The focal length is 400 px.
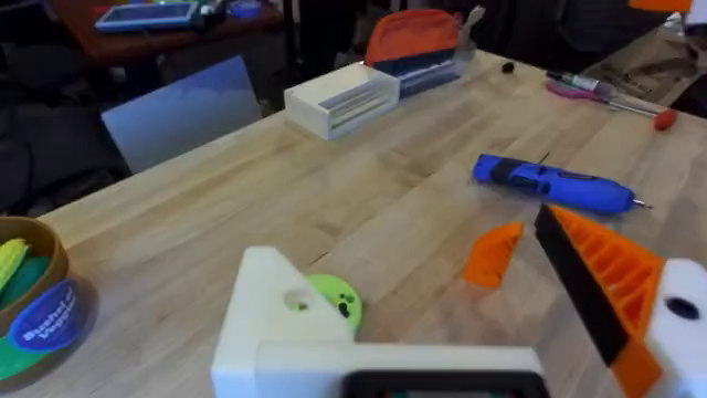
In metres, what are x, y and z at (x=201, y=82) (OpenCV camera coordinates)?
(-0.570, -0.462, 1.541)

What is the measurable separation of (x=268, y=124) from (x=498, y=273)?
46.6 cm

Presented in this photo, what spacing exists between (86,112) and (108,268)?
4.337 ft

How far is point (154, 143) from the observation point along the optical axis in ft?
4.75

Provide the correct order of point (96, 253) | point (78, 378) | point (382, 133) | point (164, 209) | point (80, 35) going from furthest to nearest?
1. point (80, 35)
2. point (382, 133)
3. point (164, 209)
4. point (96, 253)
5. point (78, 378)

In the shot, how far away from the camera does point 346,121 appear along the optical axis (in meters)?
0.69

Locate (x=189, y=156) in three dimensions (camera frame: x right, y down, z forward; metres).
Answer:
(-0.255, -0.074, 0.638)

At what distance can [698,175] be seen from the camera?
0.61 metres

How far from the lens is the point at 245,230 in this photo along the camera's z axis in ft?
1.69

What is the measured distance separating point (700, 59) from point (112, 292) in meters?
1.67

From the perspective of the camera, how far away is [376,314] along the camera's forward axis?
1.380 ft

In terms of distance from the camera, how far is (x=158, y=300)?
0.43m

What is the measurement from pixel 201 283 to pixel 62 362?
0.460 ft

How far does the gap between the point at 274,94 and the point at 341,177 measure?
89.86 inches

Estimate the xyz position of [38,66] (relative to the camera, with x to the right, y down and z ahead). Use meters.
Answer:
(-1.450, -0.632, 1.865)

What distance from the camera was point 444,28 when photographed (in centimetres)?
82.2

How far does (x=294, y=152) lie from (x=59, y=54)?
1953mm

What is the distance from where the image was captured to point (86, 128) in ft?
4.68

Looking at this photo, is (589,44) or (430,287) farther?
(589,44)

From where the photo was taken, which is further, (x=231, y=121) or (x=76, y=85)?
(x=76, y=85)

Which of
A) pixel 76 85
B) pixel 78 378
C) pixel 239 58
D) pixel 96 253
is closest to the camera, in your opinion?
pixel 78 378

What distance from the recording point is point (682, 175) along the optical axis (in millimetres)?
611

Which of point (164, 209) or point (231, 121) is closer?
point (164, 209)
